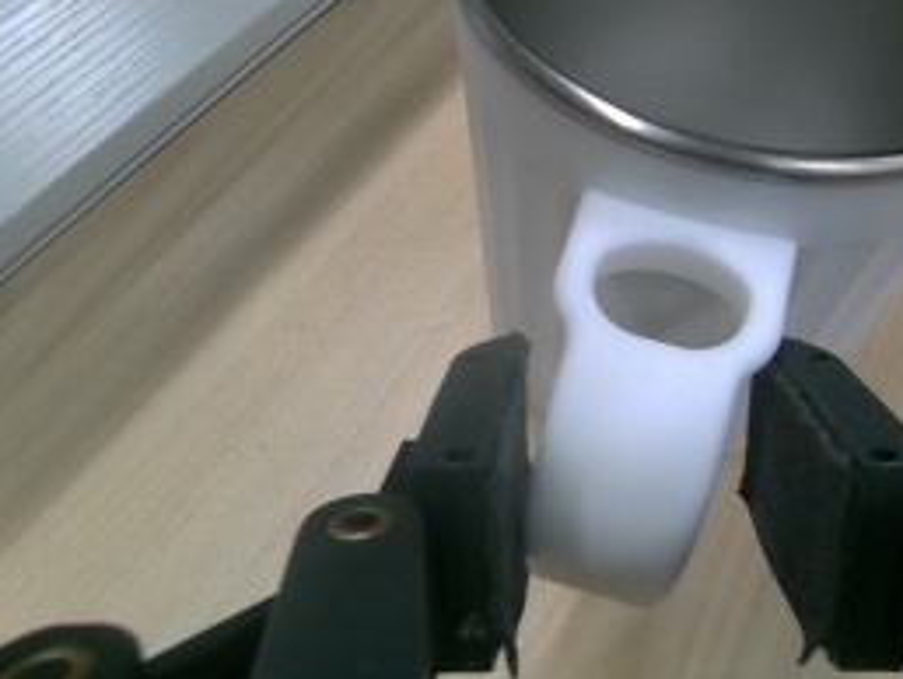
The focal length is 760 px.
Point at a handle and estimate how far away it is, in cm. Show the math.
Location: (642, 411)
Edges: (598, 590), (688, 223)
Size in pixels = sqrt((688 - 598)^2 + (590 - 223)^2) = 378 px
Actual size: about 4.6 cm
Distance from the camera = focal length * actual size / size in pixels = 760 * 4.6 / 378 = 9.2 cm
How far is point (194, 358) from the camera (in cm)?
18.0
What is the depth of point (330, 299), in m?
0.19
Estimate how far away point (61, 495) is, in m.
0.16
